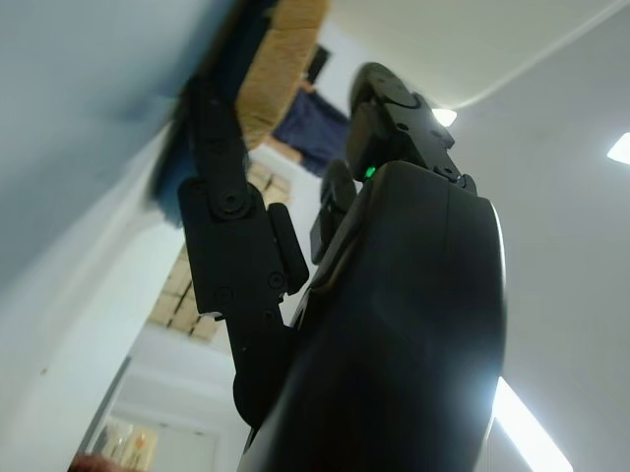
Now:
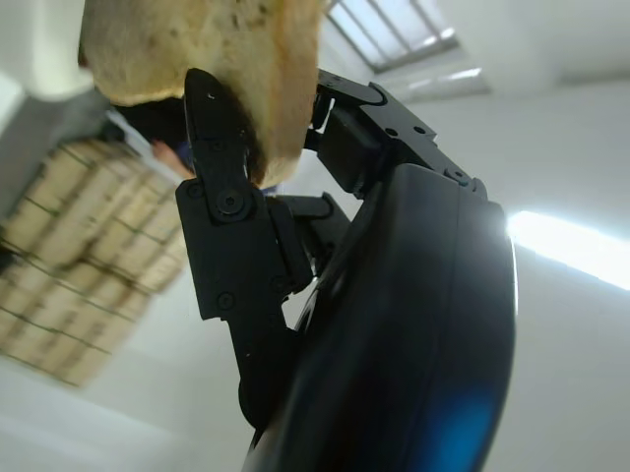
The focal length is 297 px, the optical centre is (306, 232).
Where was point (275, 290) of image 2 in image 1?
on the gripper
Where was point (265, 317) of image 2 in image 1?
on the gripper
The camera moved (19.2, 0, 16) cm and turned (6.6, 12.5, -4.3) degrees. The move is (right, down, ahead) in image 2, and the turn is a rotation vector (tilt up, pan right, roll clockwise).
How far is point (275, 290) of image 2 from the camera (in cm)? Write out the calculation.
In image 1: it moves with the camera, so can't triangulate
Estimated depth ~ 7.6 cm
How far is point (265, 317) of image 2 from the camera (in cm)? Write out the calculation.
In image 1: it moves with the camera, so can't triangulate
Estimated depth ~ 7.5 cm
